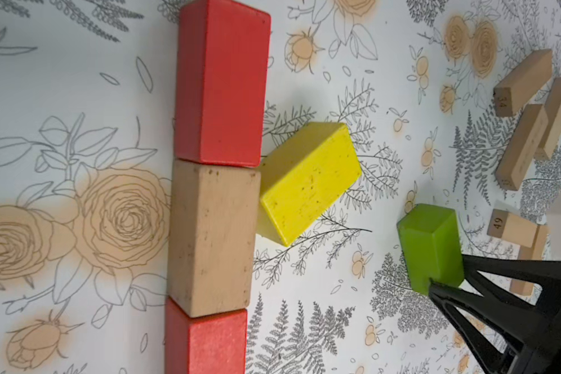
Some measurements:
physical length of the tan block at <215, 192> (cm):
6
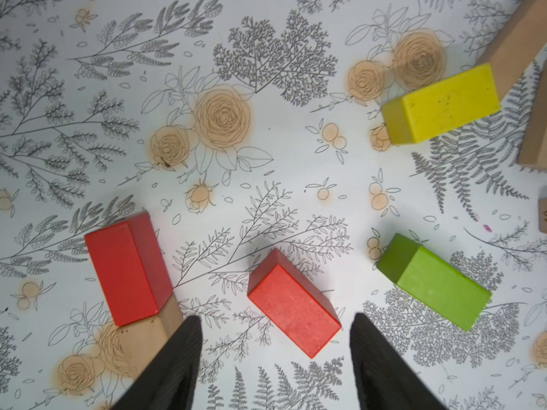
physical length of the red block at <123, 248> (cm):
6
